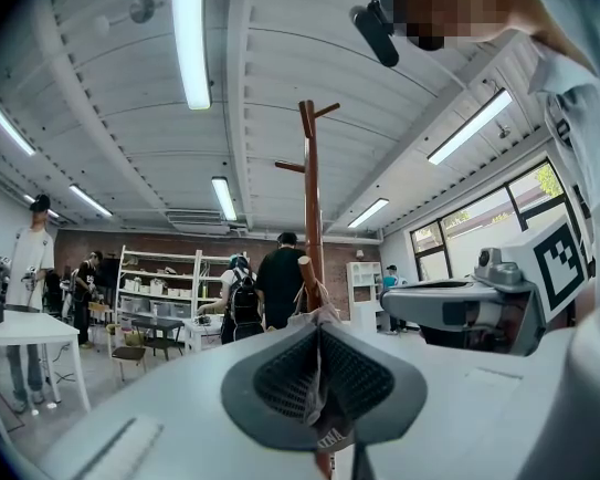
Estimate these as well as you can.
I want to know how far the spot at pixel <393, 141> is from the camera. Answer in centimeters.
173.7 cm
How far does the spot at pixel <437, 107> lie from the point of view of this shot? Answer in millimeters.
1128 mm
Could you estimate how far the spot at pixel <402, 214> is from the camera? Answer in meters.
3.550 m
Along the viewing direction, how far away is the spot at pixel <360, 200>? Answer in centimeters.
284.0 cm
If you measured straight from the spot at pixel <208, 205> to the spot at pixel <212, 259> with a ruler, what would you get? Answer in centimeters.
111.2 cm
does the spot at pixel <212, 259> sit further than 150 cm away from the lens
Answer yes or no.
Yes
